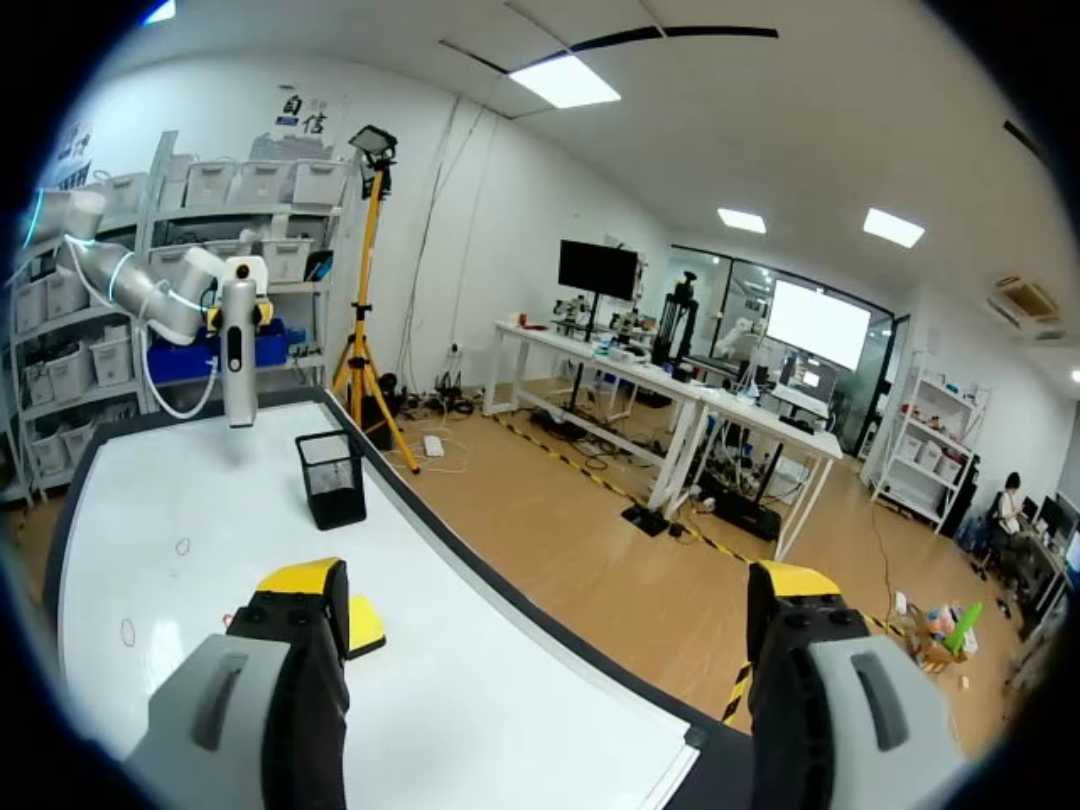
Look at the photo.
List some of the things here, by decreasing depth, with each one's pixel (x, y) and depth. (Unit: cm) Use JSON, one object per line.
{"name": "black monitor", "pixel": [593, 267], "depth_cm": 240.6}
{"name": "yellow tripod", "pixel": [355, 378], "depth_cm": 169.8}
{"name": "white projection screen", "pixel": [829, 328], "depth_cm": 146.9}
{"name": "white plastic bin", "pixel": [286, 260], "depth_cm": 128.2}
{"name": "white plastic bin", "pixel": [321, 183], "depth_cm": 118.6}
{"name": "black mesh pen holder", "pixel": [331, 461], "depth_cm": 33.9}

